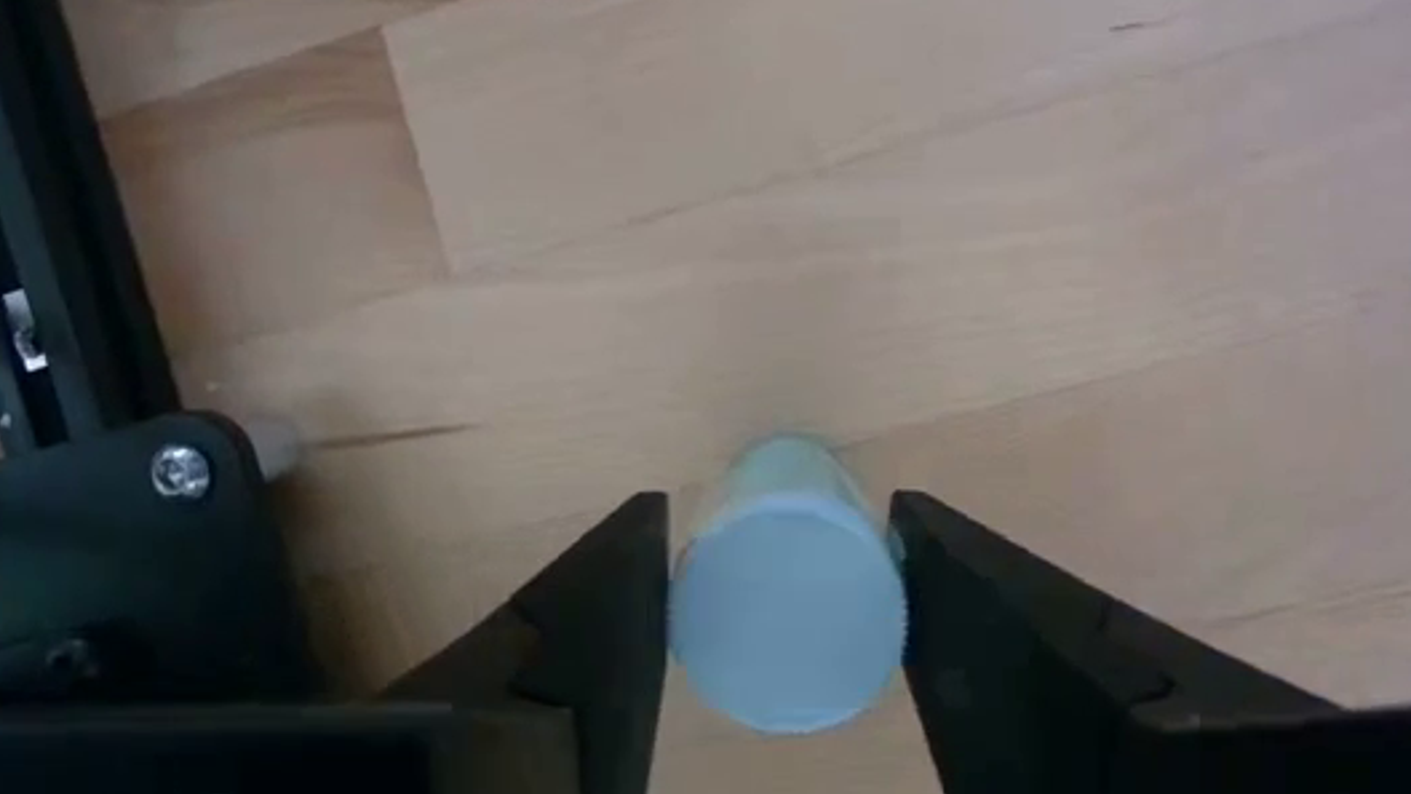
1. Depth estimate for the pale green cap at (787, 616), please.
~93 mm.
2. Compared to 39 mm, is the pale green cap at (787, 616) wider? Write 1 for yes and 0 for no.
0
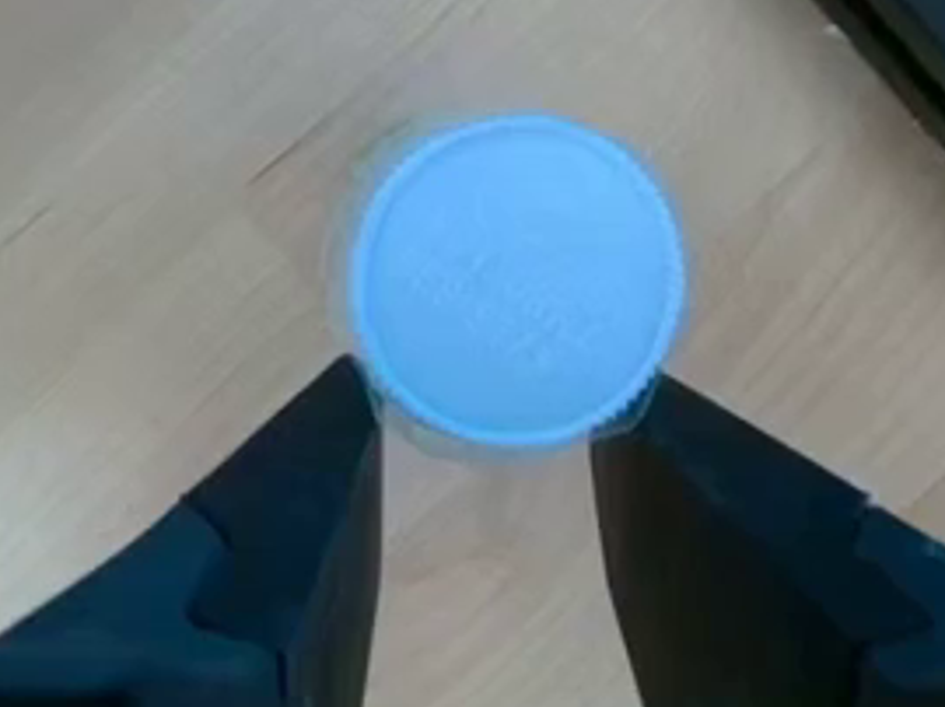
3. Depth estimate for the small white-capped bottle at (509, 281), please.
~84 mm.
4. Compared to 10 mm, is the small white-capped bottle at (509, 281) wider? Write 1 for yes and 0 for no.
1
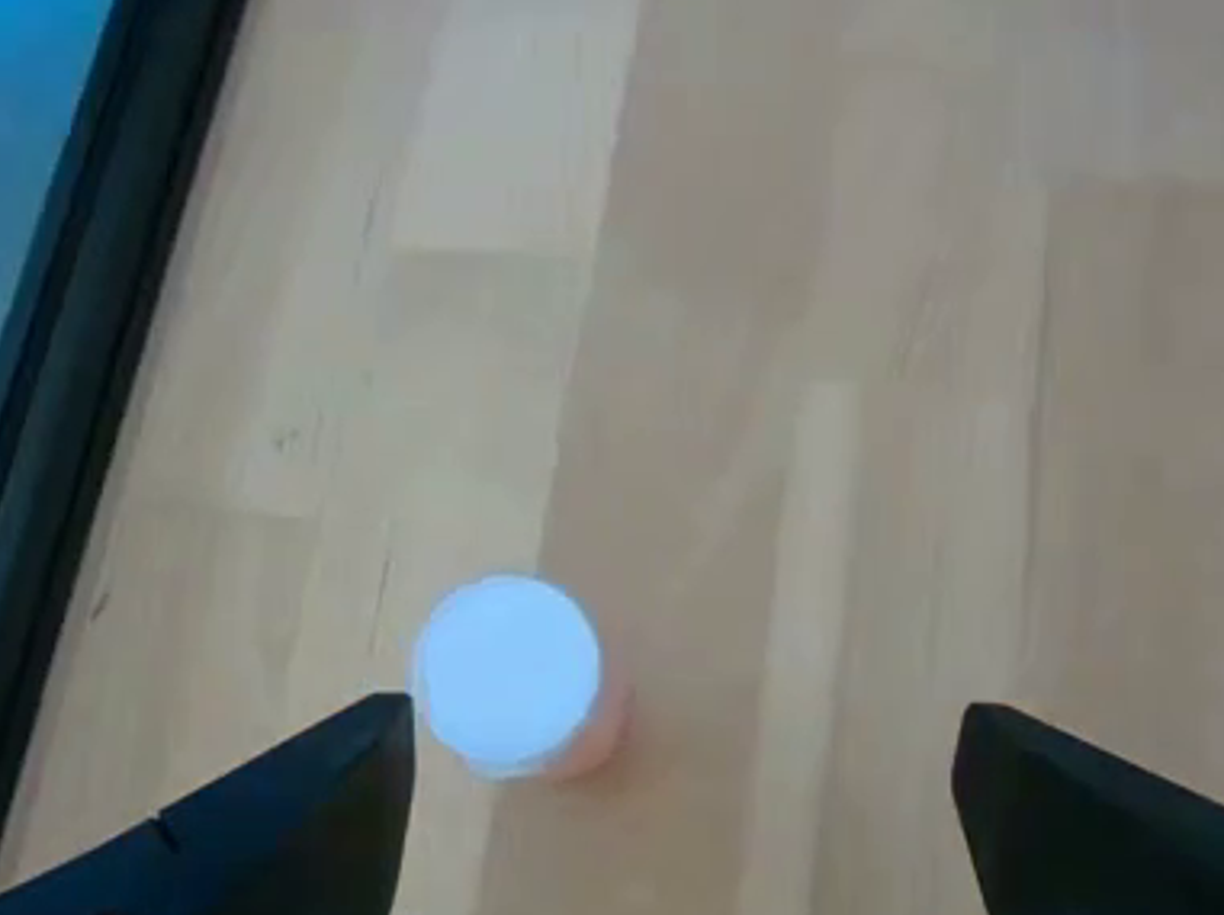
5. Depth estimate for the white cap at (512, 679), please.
~140 mm.
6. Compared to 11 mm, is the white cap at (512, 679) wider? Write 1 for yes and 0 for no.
1
